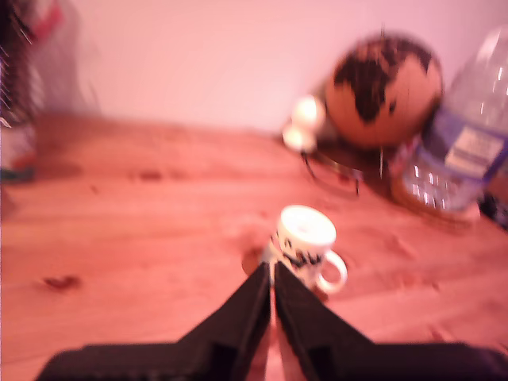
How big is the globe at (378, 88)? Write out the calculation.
Physical span ≈ 21.4 cm
Endpoints: (339, 62), (426, 121)
Apparent span = √((426 − 339)² + (121 − 62)²) = 105 px
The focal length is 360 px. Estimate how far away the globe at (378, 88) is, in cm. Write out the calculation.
Depth = focal length × physical span ÷ apparent span = 360 × 21.4 ÷ 105 = 73.4 cm
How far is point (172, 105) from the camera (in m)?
0.754
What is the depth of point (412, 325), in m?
0.460
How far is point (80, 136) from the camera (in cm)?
60.2
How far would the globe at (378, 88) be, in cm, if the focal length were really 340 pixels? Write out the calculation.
Depth = focal length × physical span ÷ apparent span = 340 × 21.4 ÷ 105 = 69.3 cm
